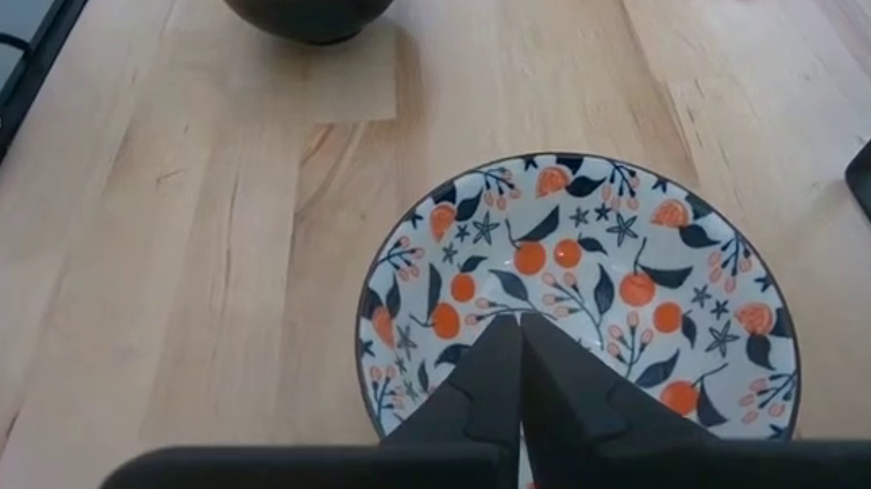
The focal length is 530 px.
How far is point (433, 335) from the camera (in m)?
0.18
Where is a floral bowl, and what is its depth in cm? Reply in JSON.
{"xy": [566, 236], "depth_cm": 19.3}
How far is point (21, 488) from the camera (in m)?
0.18
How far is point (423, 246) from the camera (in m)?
0.17
